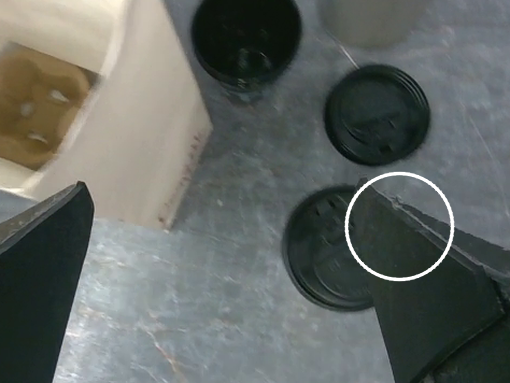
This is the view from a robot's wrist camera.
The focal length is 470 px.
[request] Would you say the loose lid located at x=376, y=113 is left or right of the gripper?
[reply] right
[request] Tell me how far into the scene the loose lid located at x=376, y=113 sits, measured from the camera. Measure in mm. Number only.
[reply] 424
